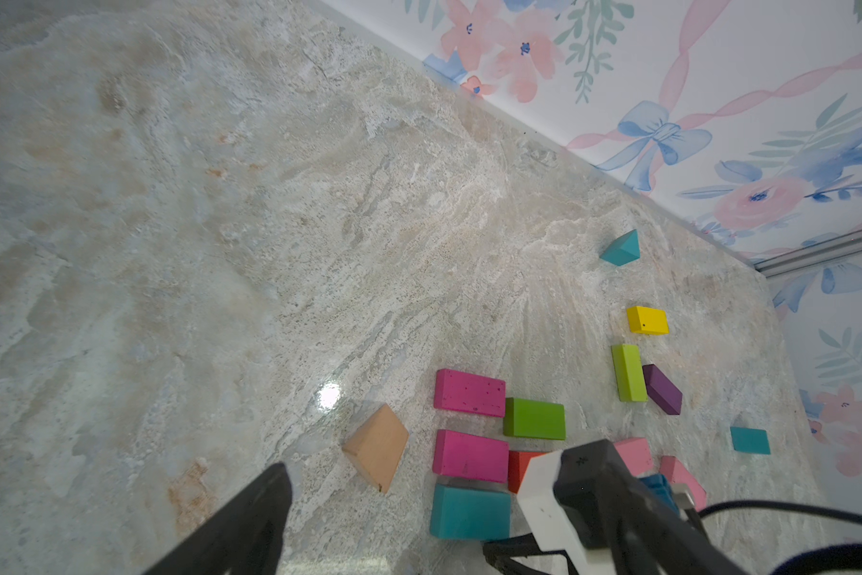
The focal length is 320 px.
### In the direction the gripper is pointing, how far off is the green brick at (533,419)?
I'd say 14.2 cm.

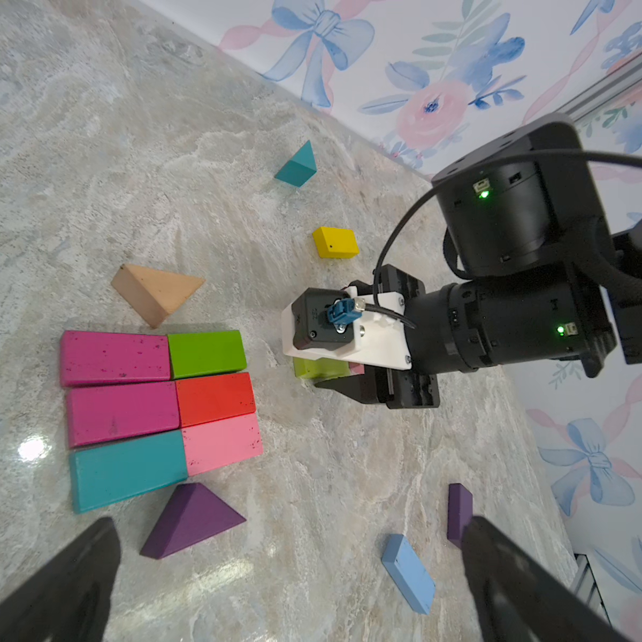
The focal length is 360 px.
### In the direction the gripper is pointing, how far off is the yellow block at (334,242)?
I'd say 34.4 cm.

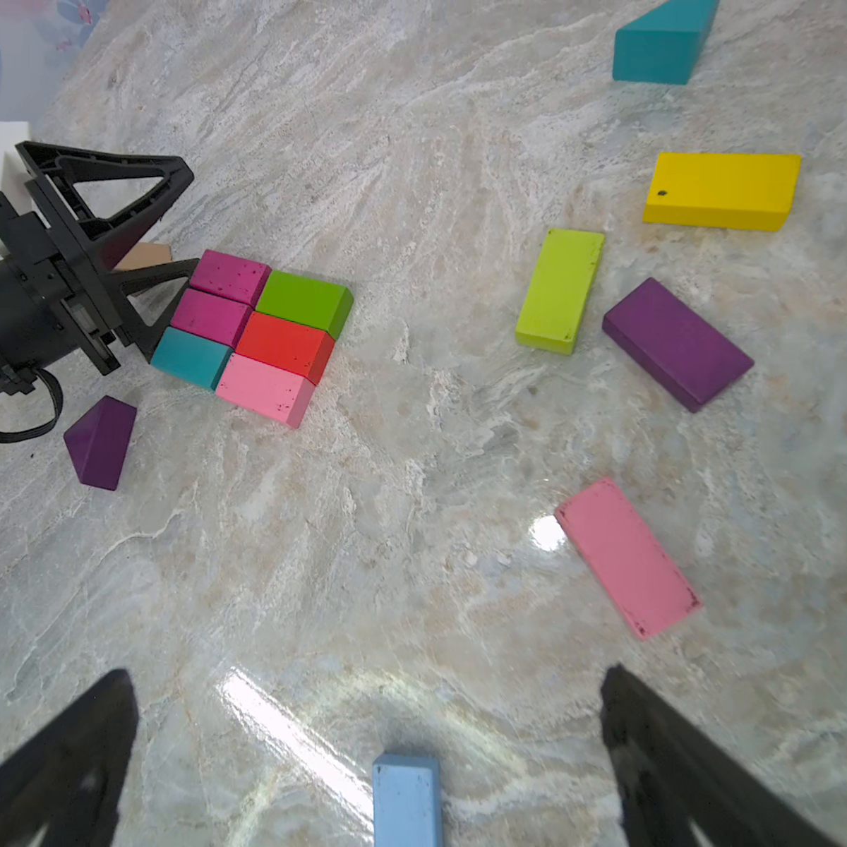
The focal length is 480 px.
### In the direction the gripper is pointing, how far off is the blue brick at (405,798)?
I'd say 5.6 cm.

